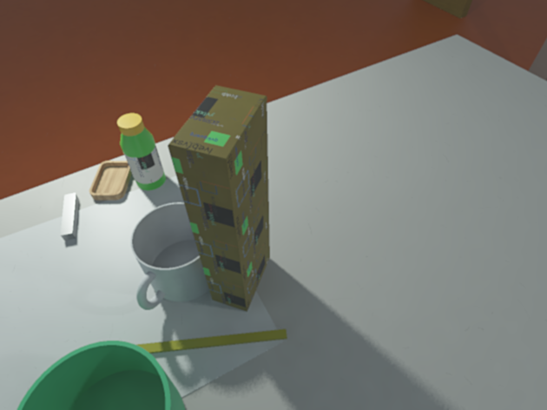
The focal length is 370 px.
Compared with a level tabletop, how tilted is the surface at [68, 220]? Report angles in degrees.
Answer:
1°
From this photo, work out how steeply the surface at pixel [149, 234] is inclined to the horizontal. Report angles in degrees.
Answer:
89°
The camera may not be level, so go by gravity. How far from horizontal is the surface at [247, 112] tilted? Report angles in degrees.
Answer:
0°
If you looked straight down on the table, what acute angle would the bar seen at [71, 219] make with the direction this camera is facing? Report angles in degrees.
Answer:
15°
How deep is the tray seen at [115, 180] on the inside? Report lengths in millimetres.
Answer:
8 mm
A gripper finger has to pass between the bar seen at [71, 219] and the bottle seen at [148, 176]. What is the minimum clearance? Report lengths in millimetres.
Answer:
82 mm
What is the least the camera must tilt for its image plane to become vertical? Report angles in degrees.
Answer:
50°
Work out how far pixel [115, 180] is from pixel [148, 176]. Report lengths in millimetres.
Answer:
66 mm
